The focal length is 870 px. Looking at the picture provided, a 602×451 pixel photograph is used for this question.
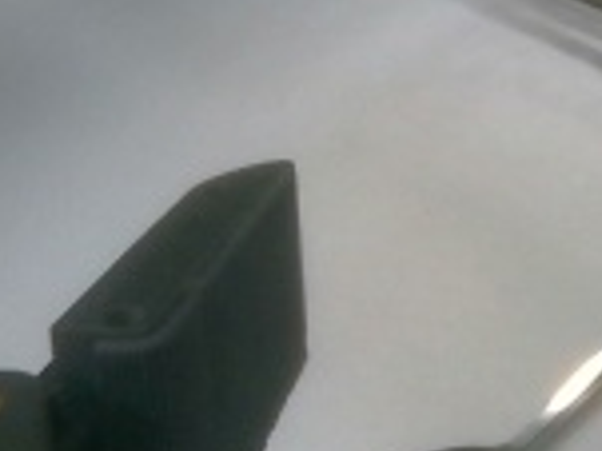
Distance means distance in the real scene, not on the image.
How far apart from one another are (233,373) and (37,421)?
0.019 metres

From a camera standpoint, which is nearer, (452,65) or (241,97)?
(452,65)

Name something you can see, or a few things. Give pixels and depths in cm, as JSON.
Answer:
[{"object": "steel spoon", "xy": [544, 417], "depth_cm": 20.2}]

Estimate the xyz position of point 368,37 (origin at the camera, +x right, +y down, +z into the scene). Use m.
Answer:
(0.025, -0.069, 0.319)

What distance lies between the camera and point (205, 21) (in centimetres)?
35.6

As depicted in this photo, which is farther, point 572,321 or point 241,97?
point 241,97

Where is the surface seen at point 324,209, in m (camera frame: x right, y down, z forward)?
(0.008, -0.005, 0.270)

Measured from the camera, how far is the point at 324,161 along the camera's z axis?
282 mm

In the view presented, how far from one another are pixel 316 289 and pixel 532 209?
0.065 m

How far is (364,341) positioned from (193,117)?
120 millimetres

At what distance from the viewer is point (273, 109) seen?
1.010ft

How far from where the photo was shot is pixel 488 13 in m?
0.308

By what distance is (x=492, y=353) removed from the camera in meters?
0.218

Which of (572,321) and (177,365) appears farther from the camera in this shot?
(572,321)

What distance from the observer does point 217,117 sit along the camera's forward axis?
0.313 metres

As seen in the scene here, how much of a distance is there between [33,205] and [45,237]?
18mm

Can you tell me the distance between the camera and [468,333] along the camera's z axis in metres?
0.225

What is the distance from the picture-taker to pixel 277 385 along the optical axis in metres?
0.097
